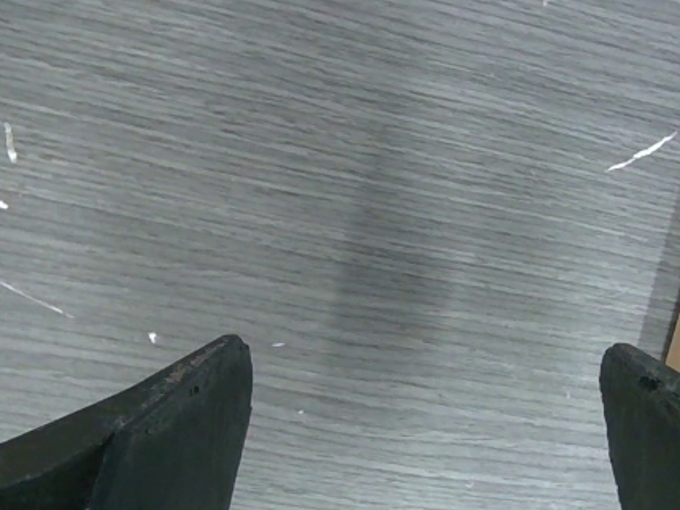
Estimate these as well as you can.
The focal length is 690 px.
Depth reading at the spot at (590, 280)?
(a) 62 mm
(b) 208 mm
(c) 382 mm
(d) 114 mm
b
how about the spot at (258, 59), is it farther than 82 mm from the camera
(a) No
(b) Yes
b
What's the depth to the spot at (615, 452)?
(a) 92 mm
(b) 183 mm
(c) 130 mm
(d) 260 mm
c
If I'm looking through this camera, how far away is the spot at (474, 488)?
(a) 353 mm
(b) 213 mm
b
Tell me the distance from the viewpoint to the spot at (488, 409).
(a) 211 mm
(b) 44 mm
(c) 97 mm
a
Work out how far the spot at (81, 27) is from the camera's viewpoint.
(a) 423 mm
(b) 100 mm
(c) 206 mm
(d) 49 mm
c
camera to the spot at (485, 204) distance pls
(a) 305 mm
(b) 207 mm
b
